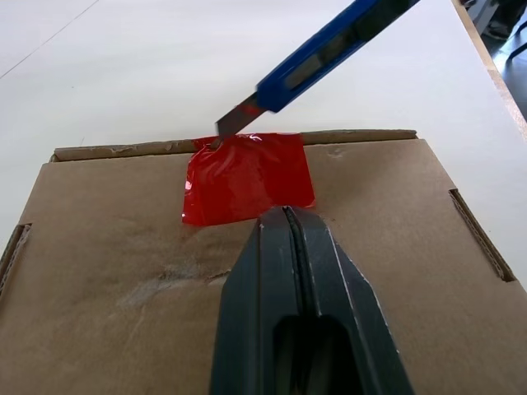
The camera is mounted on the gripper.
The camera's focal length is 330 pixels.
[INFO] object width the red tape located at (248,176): 4.3 centimetres
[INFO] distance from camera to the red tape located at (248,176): 11.5 centimetres
